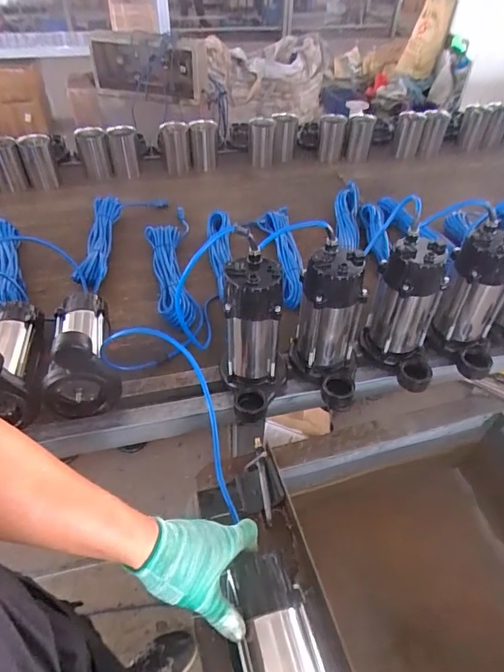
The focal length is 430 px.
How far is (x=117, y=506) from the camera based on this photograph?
0.411 meters

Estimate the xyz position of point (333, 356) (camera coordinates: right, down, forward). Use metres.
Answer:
(0.147, 0.036, 0.777)

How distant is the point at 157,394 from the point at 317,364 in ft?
0.956

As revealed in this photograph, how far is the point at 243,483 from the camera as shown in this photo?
0.659 meters

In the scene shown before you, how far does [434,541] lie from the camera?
74.2 centimetres

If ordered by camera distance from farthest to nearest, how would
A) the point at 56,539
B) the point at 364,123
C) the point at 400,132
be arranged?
the point at 400,132
the point at 364,123
the point at 56,539

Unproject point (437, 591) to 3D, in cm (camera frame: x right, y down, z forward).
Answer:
(30.4, 41.9, 70.6)

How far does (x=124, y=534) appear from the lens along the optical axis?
1.328 ft

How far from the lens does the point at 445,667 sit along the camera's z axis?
2.131 ft

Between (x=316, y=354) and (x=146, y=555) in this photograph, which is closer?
(x=146, y=555)

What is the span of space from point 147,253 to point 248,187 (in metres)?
0.462

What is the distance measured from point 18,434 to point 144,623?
103.9 cm

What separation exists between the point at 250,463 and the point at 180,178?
932 millimetres

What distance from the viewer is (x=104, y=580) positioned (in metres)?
1.226

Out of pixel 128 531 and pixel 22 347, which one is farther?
pixel 22 347

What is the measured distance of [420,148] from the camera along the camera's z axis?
145.7 centimetres

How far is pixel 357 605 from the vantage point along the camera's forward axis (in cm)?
68.2

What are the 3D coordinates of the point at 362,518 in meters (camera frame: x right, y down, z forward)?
(0.193, 0.321, 0.755)

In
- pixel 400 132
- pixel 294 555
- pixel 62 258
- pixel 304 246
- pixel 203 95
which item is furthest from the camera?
pixel 203 95

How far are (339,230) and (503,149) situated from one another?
0.888m

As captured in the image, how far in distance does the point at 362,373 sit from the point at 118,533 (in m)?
0.537

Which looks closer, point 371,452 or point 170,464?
point 371,452

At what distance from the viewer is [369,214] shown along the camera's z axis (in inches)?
44.70
